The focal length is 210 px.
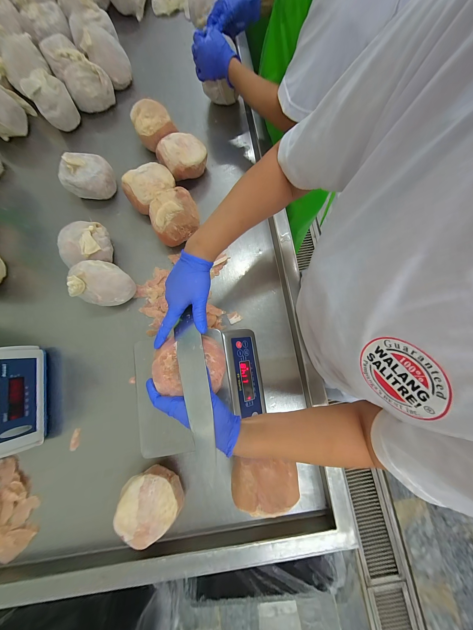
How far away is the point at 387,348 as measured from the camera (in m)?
0.22

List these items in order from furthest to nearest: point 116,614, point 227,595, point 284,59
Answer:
point 227,595, point 116,614, point 284,59

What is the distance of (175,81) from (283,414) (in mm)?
1198

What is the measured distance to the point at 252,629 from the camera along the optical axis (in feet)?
3.34

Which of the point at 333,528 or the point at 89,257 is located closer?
the point at 333,528

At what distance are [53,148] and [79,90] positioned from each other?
20.1 centimetres

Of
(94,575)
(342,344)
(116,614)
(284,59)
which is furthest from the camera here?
(116,614)

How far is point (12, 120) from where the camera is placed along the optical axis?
0.67 metres

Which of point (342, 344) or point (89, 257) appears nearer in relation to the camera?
point (342, 344)

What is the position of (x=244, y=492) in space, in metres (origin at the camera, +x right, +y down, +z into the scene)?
(0.016, 0.333, 0.397)

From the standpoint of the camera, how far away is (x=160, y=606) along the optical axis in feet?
2.22

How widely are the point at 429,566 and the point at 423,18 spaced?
1989mm

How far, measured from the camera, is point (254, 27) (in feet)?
2.04

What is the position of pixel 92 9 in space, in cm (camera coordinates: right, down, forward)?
(-50.4, -106.9, 73.5)

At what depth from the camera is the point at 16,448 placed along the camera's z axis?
0.45 metres

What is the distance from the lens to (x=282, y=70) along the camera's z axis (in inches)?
20.07

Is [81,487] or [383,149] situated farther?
[81,487]

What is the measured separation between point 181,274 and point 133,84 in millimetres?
942

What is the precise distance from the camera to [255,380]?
48.5cm

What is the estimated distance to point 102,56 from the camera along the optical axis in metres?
0.68

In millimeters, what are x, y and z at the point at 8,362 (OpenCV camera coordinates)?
(-501, 105, 463)

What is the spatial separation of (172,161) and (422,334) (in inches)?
26.41

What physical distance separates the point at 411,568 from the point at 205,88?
2315mm
